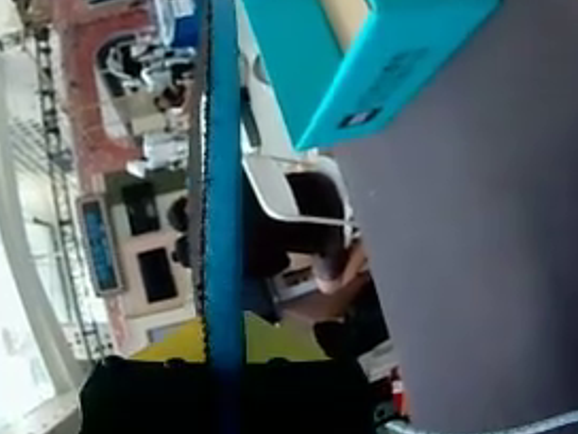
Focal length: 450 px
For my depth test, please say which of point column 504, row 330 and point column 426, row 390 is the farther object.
point column 426, row 390

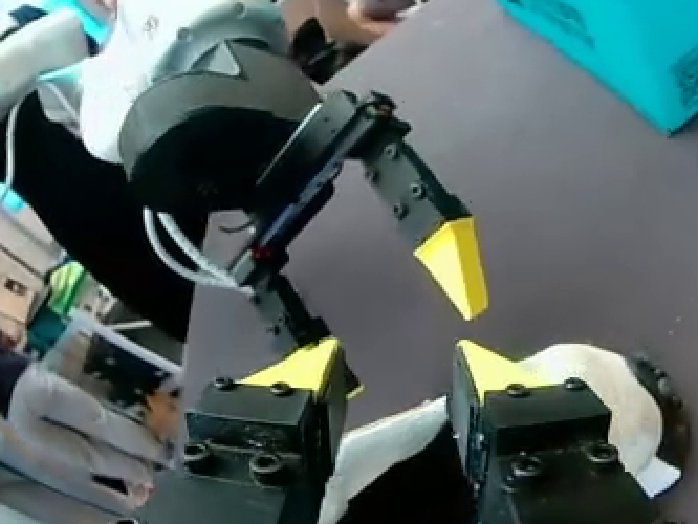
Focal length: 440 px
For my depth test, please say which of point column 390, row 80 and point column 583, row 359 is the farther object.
point column 390, row 80

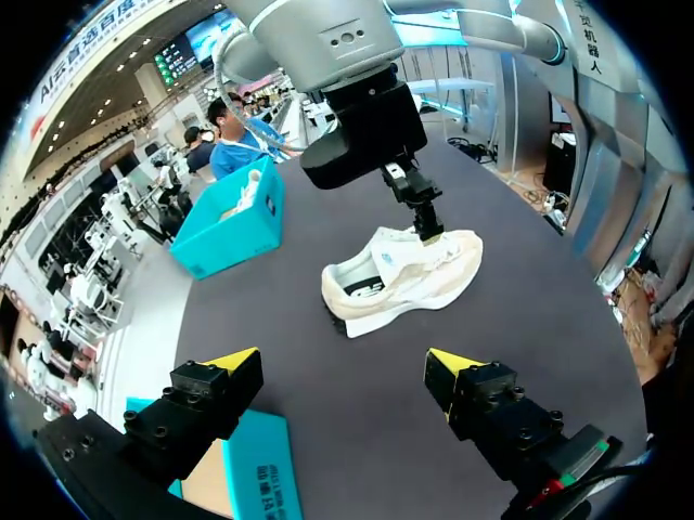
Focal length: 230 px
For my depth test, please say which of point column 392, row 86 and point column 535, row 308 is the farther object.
point column 535, row 308

